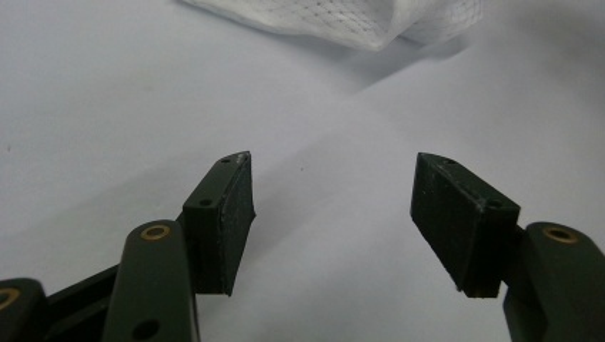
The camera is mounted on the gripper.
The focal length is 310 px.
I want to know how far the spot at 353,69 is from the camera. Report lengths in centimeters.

approximately 18.8 centimeters

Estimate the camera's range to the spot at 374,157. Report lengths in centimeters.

approximately 16.5 centimeters

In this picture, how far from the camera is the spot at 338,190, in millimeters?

approximately 152 millimeters

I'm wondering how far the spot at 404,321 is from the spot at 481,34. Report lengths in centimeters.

approximately 22.5 centimeters

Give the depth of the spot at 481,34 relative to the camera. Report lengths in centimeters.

approximately 24.1 centimeters

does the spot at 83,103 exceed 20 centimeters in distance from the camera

no

